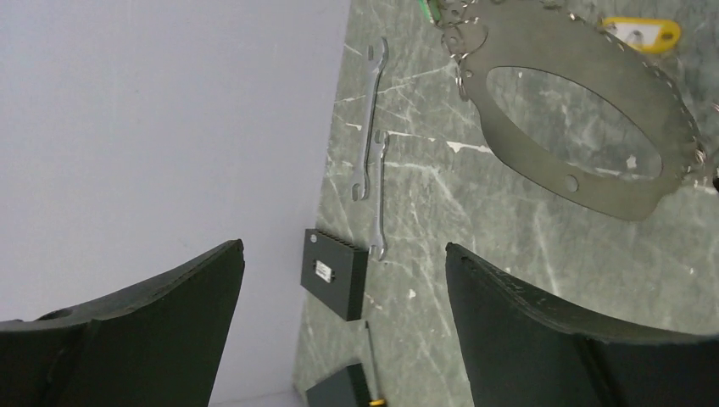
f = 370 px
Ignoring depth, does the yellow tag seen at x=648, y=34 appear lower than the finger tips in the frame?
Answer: No
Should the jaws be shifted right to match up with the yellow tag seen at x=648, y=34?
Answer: Yes
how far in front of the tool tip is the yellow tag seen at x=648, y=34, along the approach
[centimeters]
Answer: 15.5 cm
